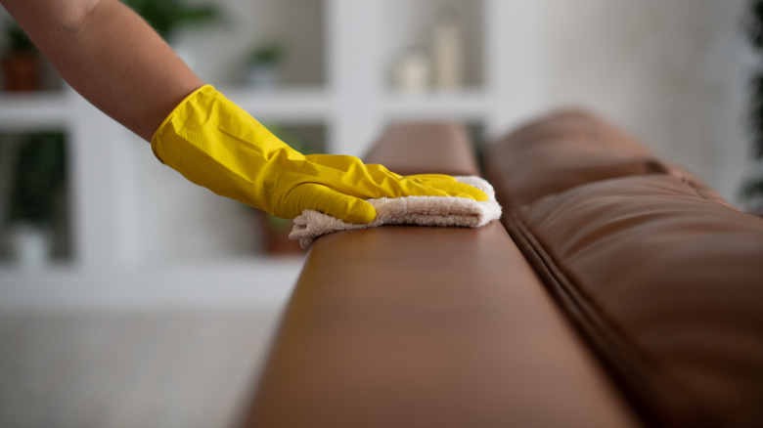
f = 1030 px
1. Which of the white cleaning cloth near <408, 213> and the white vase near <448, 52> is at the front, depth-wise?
Should be the white cleaning cloth.
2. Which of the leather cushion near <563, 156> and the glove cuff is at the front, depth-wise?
Should be the glove cuff.
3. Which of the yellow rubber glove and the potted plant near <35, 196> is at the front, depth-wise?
Should be the yellow rubber glove.
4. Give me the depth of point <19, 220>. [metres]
The camera is 2.6m from point <19, 220>.
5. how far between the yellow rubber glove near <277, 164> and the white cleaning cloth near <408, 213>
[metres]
Close to 0.2m.
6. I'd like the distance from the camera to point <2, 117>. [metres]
Close to 2.5m.
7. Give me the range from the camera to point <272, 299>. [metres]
2.6m, roughly.
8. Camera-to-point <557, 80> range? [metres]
Maybe 2.7m.
